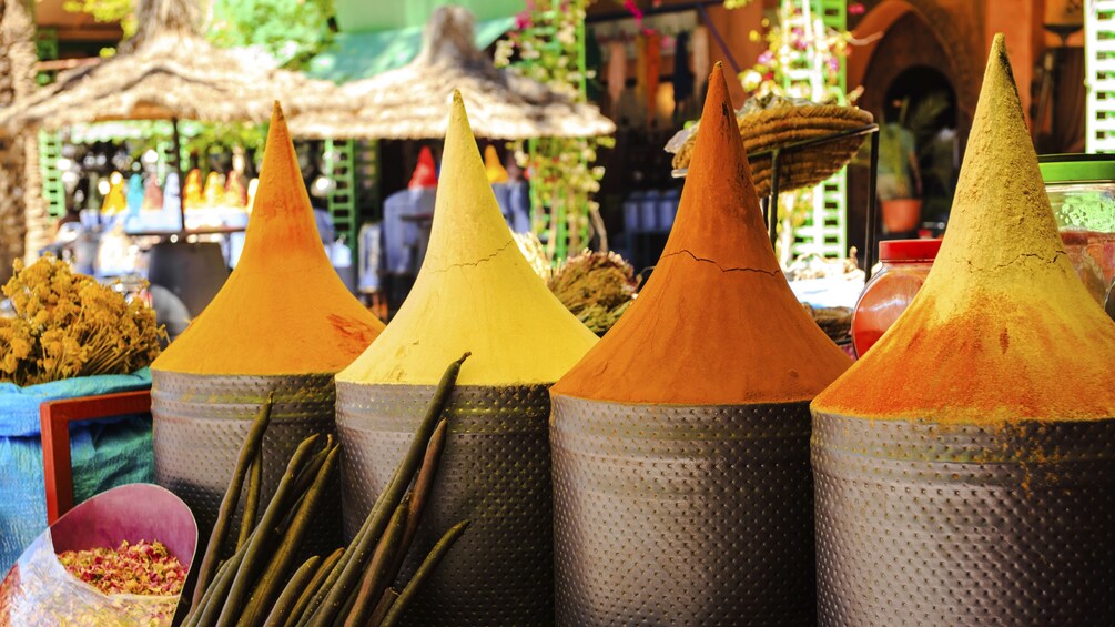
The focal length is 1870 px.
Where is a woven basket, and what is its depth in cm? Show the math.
Location: (788, 134)
Opposite edges: (673, 161), (872, 121)
Apparent size = sqrt((872 - 673)**2 + (161 - 121)**2) = 203 px
Real size ~ 44.6 cm
Distance = focal length * real size / apparent size = 1870 * 44.6 / 203 = 410.8 cm
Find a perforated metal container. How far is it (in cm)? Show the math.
Location: (682, 513)
Opposite edges: (555, 499), (812, 529)
Apparent size = sqrt((812 - 555)**2 + (529 - 499)**2) = 259 px
Real size ~ 36.5 cm
Distance = focal length * real size / apparent size = 1870 * 36.5 / 259 = 263.5 cm
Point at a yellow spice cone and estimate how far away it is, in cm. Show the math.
Location: (473, 294)
Opposite edges: (459, 93), (477, 384)
Apparent size = sqrt((477 - 459)**2 + (384 - 93)**2) = 292 px
Real size ~ 47.4 cm
Distance = focal length * real size / apparent size = 1870 * 47.4 / 292 = 303.6 cm
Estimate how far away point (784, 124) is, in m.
4.11
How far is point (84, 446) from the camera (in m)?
3.87
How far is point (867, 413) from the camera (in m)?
2.45
